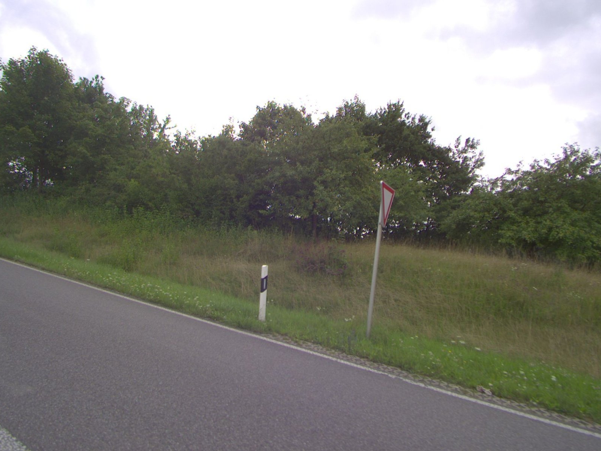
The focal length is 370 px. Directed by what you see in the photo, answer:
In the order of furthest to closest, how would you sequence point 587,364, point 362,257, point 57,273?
point 362,257
point 57,273
point 587,364

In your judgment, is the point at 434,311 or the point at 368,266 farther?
the point at 368,266

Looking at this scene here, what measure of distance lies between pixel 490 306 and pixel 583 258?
8.66m

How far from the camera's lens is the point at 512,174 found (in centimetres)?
2208

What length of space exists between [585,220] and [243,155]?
16.4 meters

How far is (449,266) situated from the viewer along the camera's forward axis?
41.7 ft

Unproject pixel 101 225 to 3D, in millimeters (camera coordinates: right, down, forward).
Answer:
(-9725, -2, 17535)

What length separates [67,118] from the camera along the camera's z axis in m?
21.9

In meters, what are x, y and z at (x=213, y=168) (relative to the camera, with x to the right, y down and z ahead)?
(-4.19, -2.64, 17.59)

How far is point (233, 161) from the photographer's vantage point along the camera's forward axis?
16.7m

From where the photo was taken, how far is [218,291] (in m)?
10.4

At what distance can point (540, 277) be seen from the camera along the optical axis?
12229 millimetres

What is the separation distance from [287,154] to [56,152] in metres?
15.7

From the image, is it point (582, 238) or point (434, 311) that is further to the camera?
point (582, 238)

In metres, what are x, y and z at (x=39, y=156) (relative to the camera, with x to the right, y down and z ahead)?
(-16.17, -4.09, 22.20)

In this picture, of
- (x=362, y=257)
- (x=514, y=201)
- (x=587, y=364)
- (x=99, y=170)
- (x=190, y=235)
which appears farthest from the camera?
(x=99, y=170)

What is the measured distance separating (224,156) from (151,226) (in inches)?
181

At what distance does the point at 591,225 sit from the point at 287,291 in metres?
15.1

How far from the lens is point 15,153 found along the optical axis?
20.2m

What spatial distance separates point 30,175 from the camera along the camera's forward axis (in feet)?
75.6

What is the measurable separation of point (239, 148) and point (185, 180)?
3.41 meters

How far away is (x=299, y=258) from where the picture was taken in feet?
41.0

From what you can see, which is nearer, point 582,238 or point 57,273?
point 57,273
